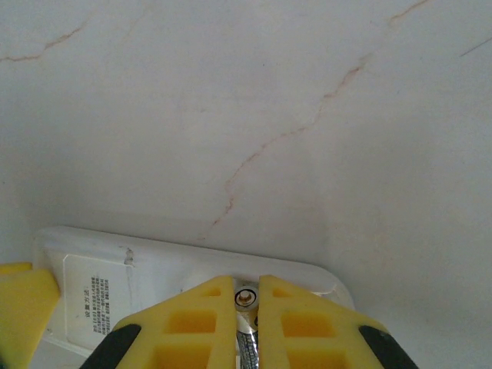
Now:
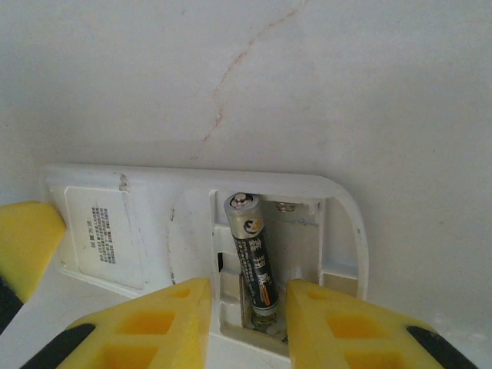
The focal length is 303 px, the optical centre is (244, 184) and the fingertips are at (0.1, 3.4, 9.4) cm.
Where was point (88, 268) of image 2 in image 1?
[78, 338]
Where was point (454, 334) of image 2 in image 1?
out of view
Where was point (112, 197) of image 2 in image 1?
[115, 269]
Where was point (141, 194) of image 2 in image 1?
[146, 269]
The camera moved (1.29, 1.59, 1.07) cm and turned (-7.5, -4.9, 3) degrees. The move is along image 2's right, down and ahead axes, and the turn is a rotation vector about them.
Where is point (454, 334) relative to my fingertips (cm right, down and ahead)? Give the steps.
Same point in image 1: out of view, so can't triangulate
Estimated depth ≈ 8.5 cm
Right of the camera = (x − centre x) × depth ÷ focal length = (454 − 244) × 8.5 ÷ 303 = 5.9 cm
Down from the camera = (y − centre y) × depth ÷ focal length = (334 − 184) × 8.5 ÷ 303 = 4.2 cm
From the fingertips = (right, down, depth) − fingertips = (5.9, 4.2, 8.5) − (0.1, 3.4, 9.4) = (5.8, 0.8, -0.9) cm
Between the fingers? no
